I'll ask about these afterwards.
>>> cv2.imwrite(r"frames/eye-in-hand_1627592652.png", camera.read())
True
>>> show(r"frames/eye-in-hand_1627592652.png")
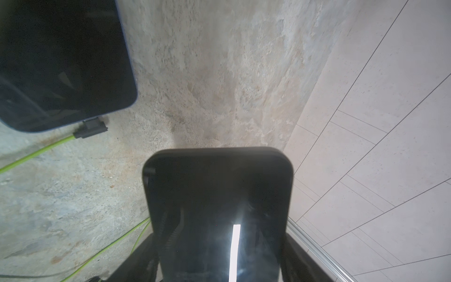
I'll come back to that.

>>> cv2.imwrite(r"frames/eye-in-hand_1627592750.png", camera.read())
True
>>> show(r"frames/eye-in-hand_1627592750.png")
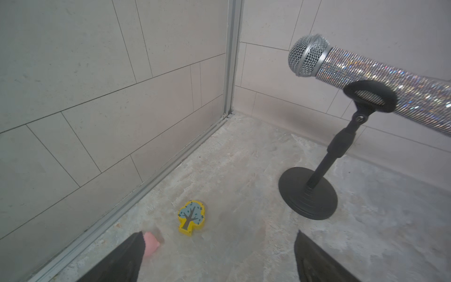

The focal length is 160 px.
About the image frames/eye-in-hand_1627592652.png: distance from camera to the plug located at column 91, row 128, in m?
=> 0.112
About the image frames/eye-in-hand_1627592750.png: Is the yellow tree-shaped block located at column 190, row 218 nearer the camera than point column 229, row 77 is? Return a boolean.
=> True
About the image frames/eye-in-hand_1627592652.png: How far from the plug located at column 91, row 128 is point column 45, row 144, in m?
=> 0.027
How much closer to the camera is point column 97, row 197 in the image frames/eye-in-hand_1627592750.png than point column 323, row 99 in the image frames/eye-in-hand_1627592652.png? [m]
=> 0.142
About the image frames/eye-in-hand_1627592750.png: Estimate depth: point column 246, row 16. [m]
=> 0.437
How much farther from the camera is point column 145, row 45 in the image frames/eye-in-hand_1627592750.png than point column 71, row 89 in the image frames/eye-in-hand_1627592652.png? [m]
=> 0.163
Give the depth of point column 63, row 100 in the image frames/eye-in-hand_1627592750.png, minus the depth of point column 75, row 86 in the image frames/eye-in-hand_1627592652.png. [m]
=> 0.112
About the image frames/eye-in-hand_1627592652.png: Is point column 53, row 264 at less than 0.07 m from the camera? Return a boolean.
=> False
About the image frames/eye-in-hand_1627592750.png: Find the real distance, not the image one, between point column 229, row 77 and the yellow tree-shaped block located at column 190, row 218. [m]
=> 0.373
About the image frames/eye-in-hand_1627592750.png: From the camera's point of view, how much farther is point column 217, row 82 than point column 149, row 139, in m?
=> 0.095
